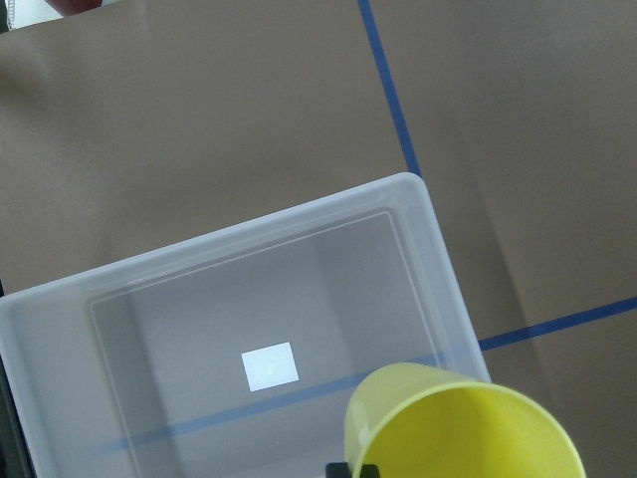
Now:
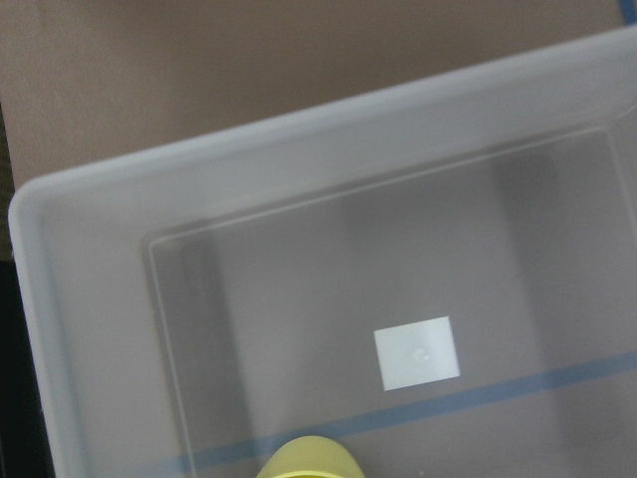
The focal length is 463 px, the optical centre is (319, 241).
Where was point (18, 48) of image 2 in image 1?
out of view
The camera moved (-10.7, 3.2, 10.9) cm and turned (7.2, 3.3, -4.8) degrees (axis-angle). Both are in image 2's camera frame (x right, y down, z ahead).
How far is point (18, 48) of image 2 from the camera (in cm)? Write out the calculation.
Match in image 1: out of view, so can't triangulate
Depth by eye ≈ 30.5 cm
